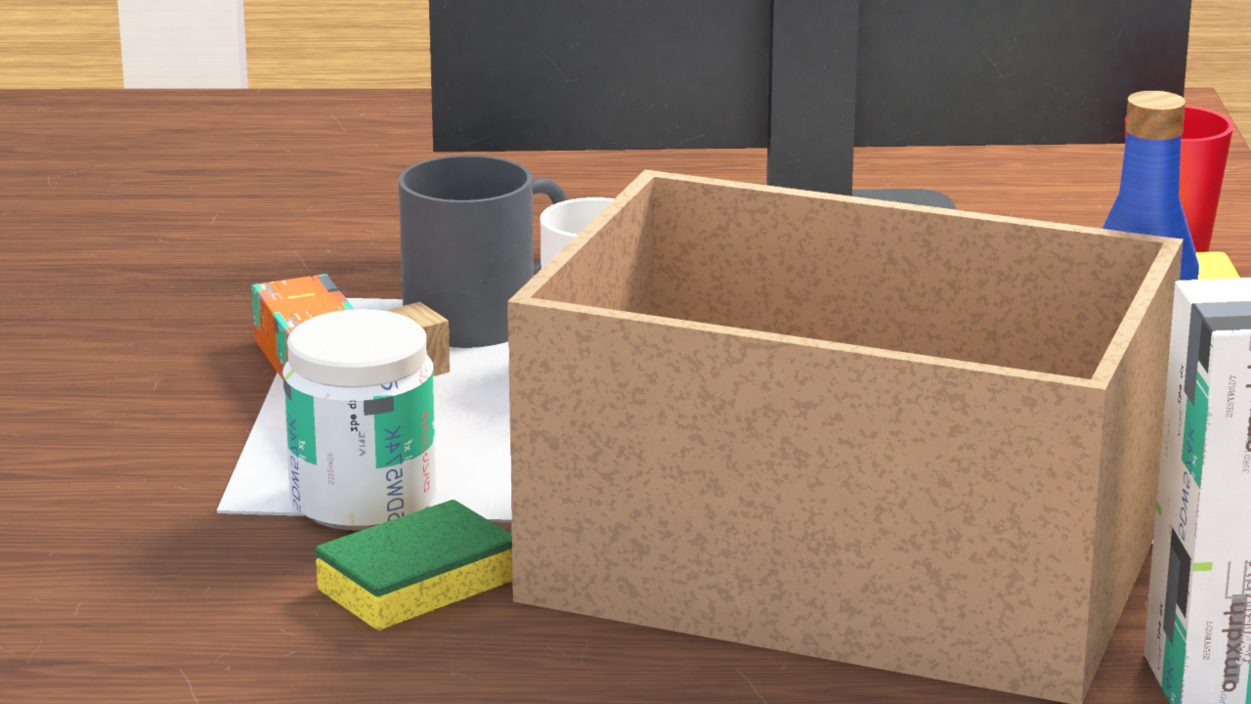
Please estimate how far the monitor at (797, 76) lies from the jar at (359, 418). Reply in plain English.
The monitor at (797, 76) and the jar at (359, 418) are 1.6 ft apart.
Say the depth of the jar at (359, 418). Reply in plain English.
As far as I can tell, the jar at (359, 418) is 5.0 ft from the camera.
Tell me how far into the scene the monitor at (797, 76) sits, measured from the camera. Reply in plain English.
The picture puts the monitor at (797, 76) at a depth of 6.1 ft.
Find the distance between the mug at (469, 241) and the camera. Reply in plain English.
The camera sees the mug at (469, 241) at a depth of 5.8 ft.
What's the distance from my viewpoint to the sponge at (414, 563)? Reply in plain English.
As far as I can tell, the sponge at (414, 563) is 4.9 ft from the camera.
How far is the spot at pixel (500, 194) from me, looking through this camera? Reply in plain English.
From the lens, the spot at pixel (500, 194) is about 6.0 ft away.
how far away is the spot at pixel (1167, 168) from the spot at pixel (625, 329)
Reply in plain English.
Straight-line distance, the spot at pixel (625, 329) to the spot at pixel (1167, 168): 1.1 ft.
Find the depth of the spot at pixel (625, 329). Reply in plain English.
The distance from the camera to the spot at pixel (625, 329) comes out to 4.6 ft.
